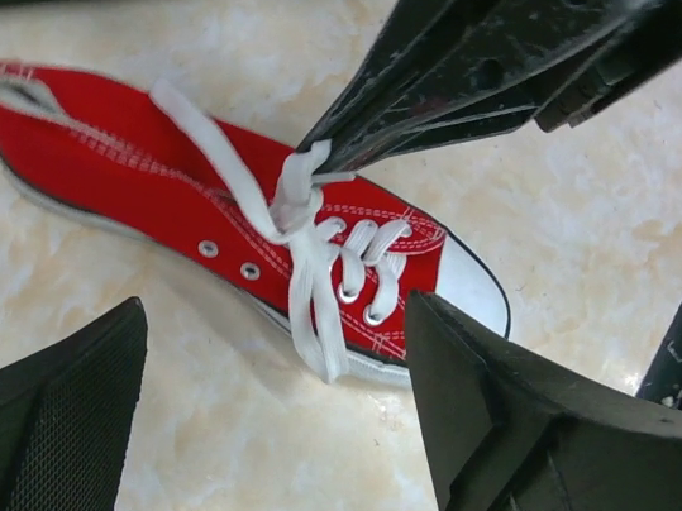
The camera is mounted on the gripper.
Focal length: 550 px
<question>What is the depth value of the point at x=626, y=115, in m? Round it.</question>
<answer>~0.41m</answer>
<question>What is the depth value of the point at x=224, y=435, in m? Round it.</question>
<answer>~0.24m</answer>
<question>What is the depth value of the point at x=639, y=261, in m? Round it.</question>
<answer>~0.37m</answer>
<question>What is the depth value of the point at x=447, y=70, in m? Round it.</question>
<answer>~0.15m</answer>
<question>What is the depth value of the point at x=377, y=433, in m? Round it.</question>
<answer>~0.27m</answer>
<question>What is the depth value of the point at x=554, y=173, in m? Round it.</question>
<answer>~0.36m</answer>
